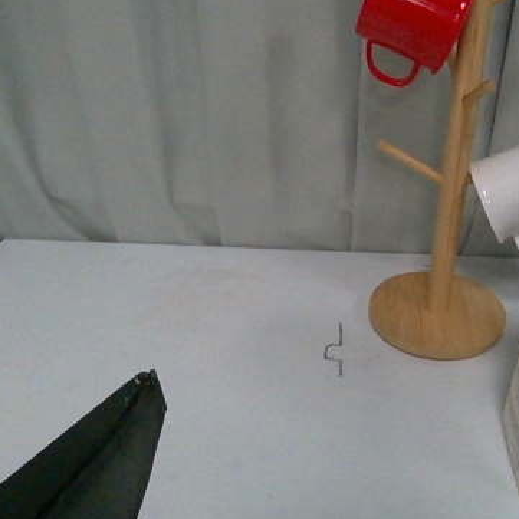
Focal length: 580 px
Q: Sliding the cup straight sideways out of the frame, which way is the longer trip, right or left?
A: Left
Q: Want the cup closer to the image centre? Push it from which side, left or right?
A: Right
